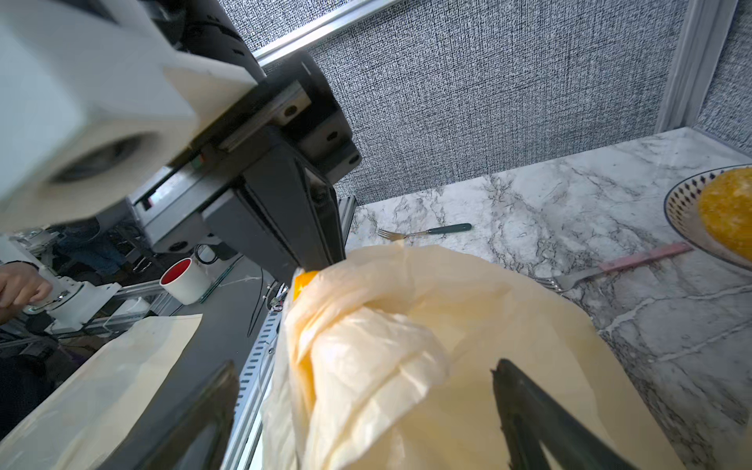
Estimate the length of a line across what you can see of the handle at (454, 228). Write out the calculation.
Real size ≈ 9.1 cm
Opposite edges: (426, 232), (472, 226)
Apparent size = √((472 - 426)² + (232 - 226)²) = 46 px
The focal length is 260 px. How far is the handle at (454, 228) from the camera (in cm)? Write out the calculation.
Distance from the camera = focal length · real size / apparent size = 260 · 9.1 / 46 = 51.4 cm
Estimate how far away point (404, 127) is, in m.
0.668
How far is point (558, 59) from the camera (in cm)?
54.1
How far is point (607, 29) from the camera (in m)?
0.504
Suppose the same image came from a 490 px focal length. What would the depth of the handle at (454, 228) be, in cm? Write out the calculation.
Distance from the camera = focal length · real size / apparent size = 490 · 9.1 / 46 = 96.9 cm
